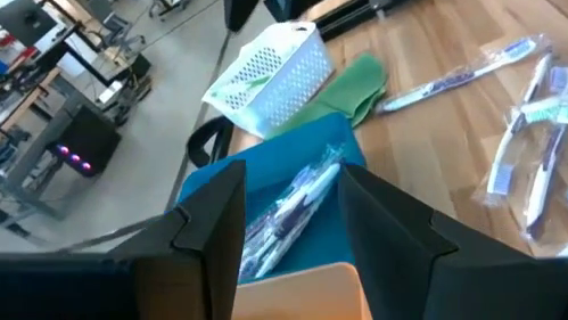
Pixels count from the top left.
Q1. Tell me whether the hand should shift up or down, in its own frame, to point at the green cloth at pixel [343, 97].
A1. Down.

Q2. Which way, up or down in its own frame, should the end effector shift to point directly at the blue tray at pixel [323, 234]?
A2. Down.

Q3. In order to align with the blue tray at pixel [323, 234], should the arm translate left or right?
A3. Right.

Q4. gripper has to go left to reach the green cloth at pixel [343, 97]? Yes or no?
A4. No.

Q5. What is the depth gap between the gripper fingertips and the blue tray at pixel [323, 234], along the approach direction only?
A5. About 243 mm.

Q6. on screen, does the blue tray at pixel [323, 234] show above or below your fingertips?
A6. Below.

